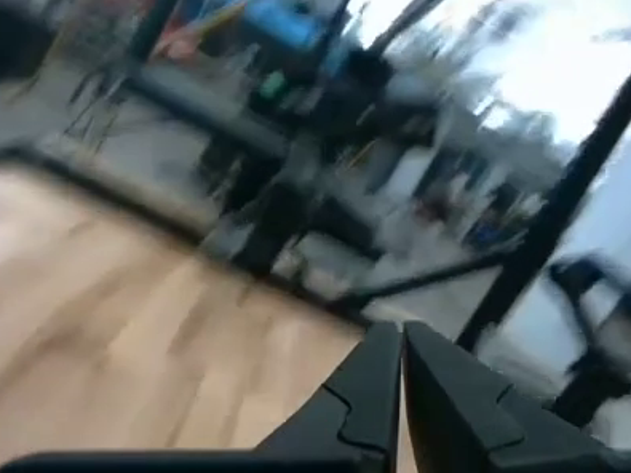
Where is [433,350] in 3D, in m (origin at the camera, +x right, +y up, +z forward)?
(0.021, -0.020, 0.087)

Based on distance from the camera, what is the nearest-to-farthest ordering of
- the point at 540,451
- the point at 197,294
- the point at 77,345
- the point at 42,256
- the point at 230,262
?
the point at 540,451, the point at 77,345, the point at 42,256, the point at 197,294, the point at 230,262

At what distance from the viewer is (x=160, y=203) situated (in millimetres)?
705

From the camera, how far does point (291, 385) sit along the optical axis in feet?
1.578

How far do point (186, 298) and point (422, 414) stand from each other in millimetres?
469

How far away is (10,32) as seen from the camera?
3316 mm

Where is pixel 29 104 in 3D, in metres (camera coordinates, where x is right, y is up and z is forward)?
(-1.635, 0.754, 3.118)

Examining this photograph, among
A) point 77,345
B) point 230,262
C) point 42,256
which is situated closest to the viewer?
point 77,345

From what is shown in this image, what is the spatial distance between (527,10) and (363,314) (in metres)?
3.308

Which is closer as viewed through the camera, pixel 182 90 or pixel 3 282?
pixel 3 282

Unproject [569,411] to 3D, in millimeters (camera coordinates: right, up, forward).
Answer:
(400, -275, 772)

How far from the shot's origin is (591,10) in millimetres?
3219

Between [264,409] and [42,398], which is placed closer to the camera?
[42,398]

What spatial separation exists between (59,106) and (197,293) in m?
3.193

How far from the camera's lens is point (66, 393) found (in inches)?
13.75

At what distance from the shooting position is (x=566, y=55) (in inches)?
129.60

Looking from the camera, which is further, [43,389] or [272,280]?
[272,280]

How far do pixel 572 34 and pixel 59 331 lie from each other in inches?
145.09

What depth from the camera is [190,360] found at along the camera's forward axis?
44.4 centimetres

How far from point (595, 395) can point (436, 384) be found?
2.682ft

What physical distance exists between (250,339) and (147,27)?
0.900 m

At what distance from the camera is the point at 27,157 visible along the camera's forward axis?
0.635 m

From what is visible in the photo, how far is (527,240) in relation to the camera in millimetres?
757
